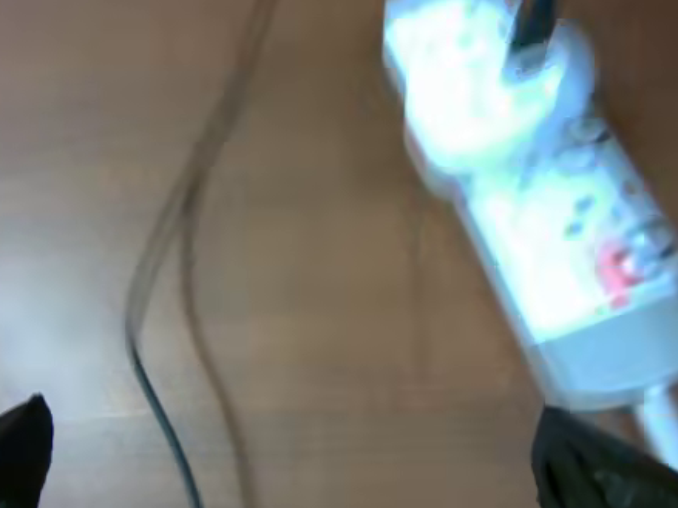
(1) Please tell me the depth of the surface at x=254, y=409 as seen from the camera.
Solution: 0.232 meters
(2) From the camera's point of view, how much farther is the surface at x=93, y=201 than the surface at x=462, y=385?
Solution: 0.044 meters
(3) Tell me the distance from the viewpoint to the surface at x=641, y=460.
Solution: 0.075 meters
